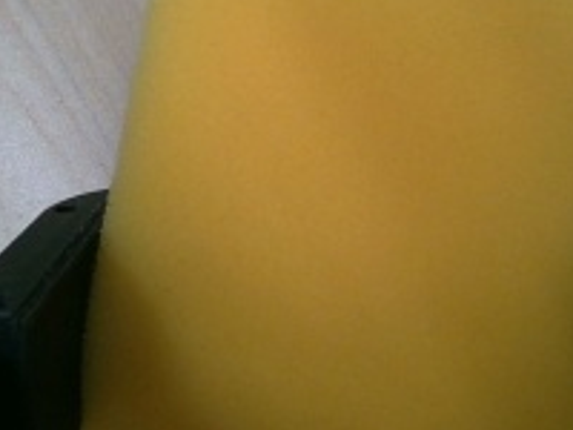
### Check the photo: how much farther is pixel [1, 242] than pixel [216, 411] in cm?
5.5 centimetres.

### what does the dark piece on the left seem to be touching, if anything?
seems to be against the yellow surface

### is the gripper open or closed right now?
can't tell, only part of it may be showing

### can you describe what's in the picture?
a big, smooth yellow surface fills most of the view, very close to the camera and a bit blurry. a black piece that could be part of a gripper pokes in at the lower left, and a pale, wood-like surface shows in the upper left corner.

